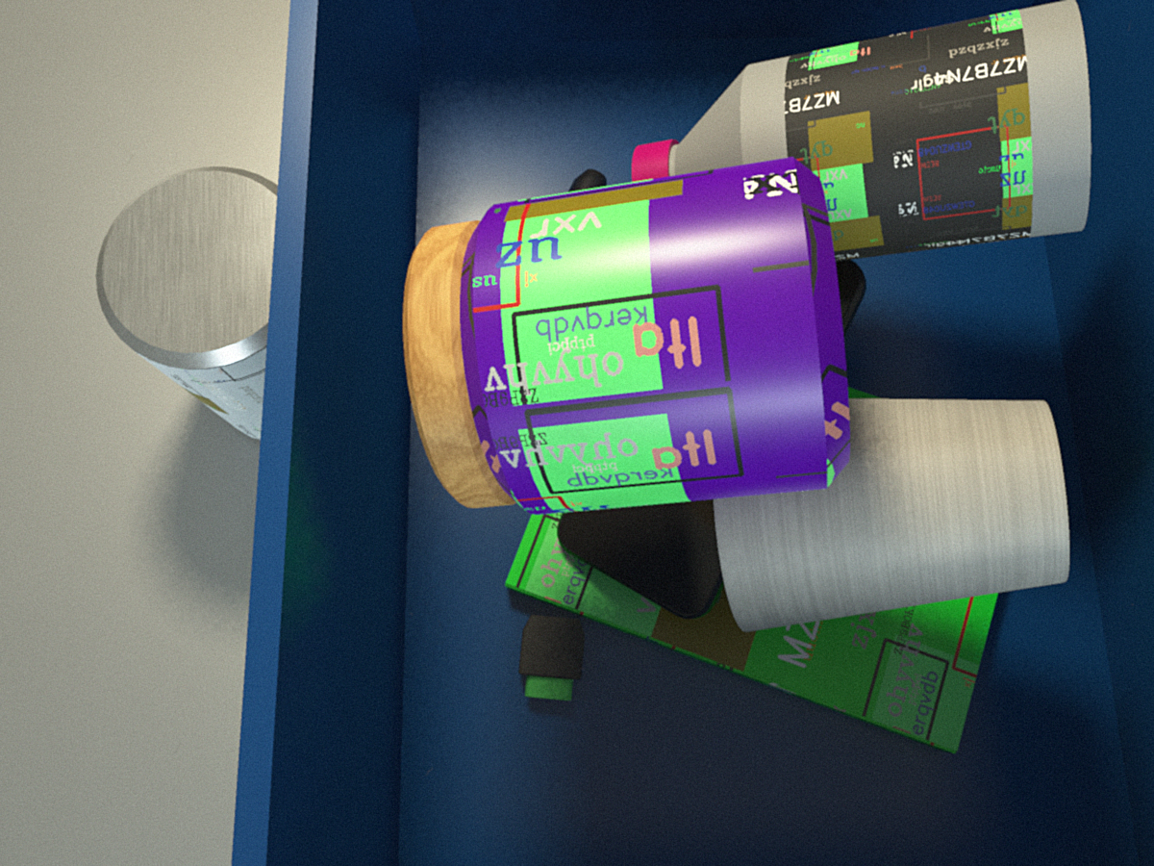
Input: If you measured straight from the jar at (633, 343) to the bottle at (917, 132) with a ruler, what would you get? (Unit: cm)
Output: 12.9cm
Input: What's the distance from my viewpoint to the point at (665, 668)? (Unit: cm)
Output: 39.6cm
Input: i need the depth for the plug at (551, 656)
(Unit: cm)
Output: 38.7cm
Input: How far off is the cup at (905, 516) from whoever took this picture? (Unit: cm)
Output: 27.4cm
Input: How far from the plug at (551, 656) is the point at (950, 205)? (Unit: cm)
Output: 21.9cm
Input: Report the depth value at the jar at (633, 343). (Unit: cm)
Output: 22.3cm
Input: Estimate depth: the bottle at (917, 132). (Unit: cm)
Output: 28.8cm
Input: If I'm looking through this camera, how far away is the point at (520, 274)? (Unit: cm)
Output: 23.1cm
